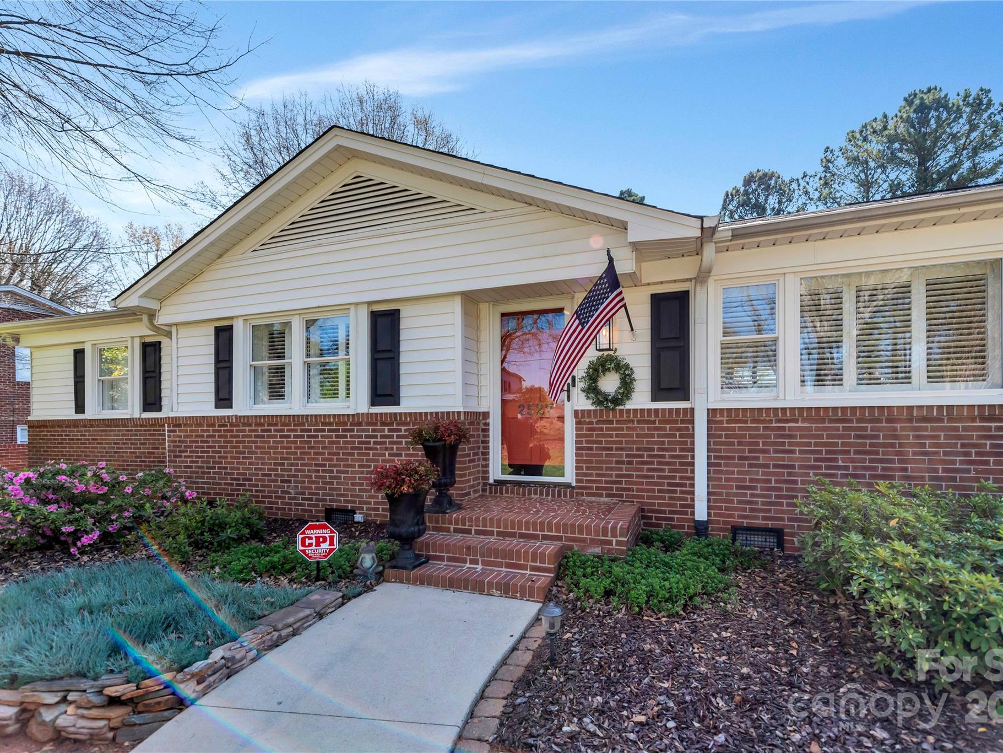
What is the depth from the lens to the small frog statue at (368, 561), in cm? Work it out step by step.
Opposite edges: (375, 542), (365, 581)
Physical span parallel to the image plane ~ 35.8 cm
Apparent span = sqrt((375 - 365)**2 + (581 - 542)**2) = 40 px
Focal length ~ 460 px
Distance = focal length * physical span / apparent span = 460 * 35.8 / 40 = 411.7 cm
